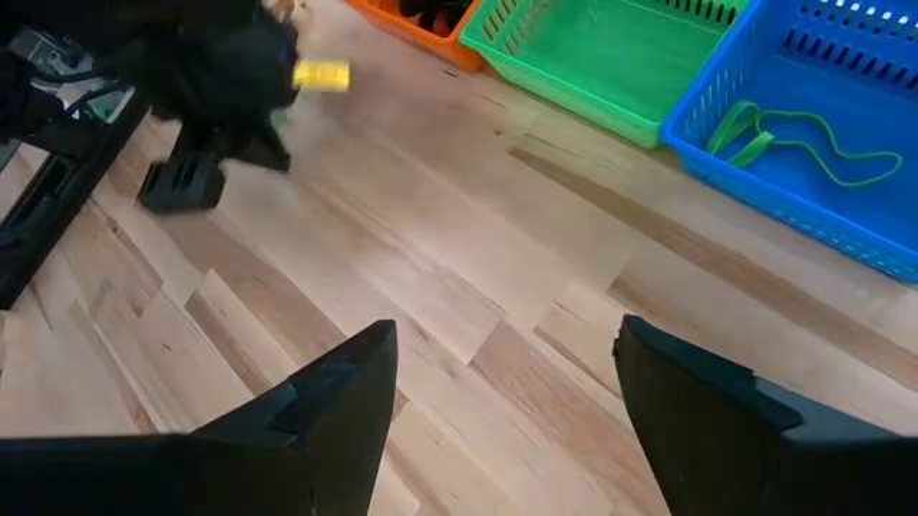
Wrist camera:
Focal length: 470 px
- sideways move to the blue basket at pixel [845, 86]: right: 20.1 cm
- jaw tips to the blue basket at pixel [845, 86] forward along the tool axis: 18.2 cm
